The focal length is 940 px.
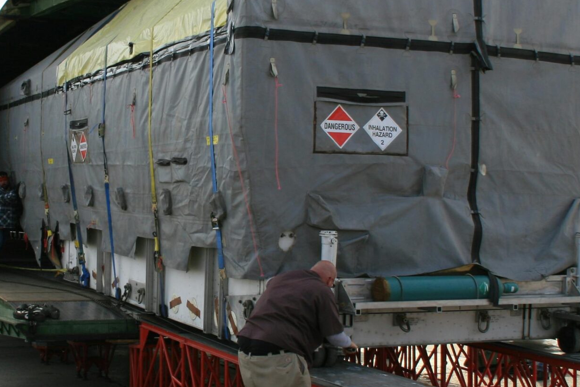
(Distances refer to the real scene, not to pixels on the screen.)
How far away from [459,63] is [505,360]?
2.49 m

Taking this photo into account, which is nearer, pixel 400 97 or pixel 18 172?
pixel 400 97

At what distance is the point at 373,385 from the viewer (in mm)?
5928

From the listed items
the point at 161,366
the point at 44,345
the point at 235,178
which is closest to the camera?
the point at 235,178

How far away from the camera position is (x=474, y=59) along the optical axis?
6.84 m

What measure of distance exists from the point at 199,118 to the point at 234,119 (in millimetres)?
565

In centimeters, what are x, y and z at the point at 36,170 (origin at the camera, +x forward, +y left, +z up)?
(1010, 277, 26)

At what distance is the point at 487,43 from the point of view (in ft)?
22.6

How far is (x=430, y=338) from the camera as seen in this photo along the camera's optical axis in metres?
6.67

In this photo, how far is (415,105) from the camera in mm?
6625

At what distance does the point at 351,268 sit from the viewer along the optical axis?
21.2 feet

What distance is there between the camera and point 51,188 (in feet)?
31.7

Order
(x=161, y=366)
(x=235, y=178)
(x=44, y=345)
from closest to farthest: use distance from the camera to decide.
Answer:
1. (x=235, y=178)
2. (x=161, y=366)
3. (x=44, y=345)

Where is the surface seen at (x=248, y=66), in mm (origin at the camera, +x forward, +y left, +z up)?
(6044, 266, 819)

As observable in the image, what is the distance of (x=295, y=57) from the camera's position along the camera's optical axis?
6218mm

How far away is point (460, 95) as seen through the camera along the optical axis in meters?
6.78

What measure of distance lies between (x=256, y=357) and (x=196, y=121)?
1.82 meters

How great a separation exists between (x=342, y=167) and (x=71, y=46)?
4.68 m

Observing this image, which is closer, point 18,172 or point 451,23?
point 451,23

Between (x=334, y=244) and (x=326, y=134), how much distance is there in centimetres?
73

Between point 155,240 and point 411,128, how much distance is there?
2307 mm

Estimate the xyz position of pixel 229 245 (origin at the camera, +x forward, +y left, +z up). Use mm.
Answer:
(6461, 418, -359)

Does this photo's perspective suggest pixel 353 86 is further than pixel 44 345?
No
